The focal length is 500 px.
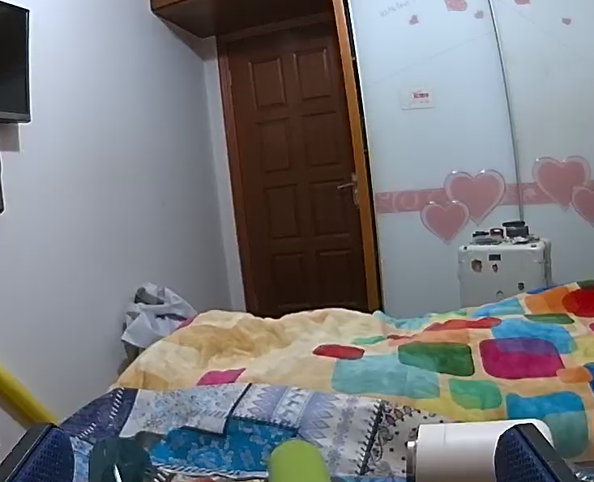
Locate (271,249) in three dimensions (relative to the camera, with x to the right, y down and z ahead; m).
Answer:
(-0.165, 0.056, 3.203)

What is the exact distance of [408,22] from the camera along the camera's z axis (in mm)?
2240

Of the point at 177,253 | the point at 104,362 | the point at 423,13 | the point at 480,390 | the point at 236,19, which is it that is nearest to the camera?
the point at 480,390

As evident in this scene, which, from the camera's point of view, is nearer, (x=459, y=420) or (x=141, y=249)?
(x=459, y=420)

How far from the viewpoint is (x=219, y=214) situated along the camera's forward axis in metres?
3.221

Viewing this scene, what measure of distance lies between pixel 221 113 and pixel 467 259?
76.71 inches

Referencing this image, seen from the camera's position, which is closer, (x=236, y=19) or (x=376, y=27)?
(x=376, y=27)

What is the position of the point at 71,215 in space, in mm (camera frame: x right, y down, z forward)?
(-889, -117, 1847)

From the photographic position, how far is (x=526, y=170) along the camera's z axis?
2139mm

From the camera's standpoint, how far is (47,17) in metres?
1.731

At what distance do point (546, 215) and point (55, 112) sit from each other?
216.9 cm

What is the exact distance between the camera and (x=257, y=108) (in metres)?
3.140

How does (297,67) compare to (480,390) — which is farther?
(297,67)

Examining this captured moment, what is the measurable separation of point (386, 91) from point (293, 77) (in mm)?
920

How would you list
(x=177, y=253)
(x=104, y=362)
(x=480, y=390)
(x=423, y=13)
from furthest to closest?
(x=177, y=253) > (x=423, y=13) > (x=104, y=362) > (x=480, y=390)

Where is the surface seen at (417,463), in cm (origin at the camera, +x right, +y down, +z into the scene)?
(11.2, 20.0, 41.5)

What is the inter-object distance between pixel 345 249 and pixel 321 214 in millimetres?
260

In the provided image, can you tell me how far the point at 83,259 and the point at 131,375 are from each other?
42.21 inches

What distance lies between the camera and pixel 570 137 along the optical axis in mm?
2055

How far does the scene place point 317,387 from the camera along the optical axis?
79.9 cm

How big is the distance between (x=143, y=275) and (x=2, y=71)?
1203mm

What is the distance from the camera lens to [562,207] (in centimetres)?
209.3

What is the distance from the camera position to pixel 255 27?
3.091 m
